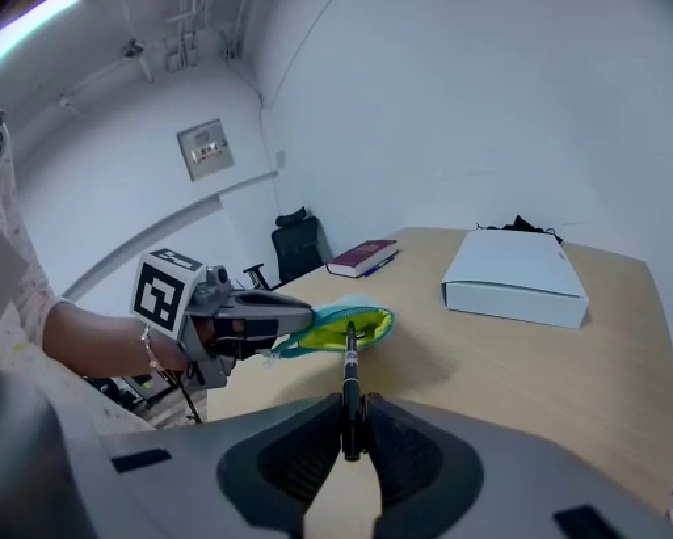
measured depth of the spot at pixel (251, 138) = 186.3 centimetres
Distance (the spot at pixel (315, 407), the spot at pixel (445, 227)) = 92.1 centimetres
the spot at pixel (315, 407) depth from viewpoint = 8.2 centimetres
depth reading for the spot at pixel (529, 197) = 46.3 centimetres
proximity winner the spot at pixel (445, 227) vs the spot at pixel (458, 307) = the spot at pixel (458, 307)
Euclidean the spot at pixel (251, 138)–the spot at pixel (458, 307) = 239.3 centimetres
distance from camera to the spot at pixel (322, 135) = 128.3 centimetres
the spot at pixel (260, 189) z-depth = 203.5 centimetres
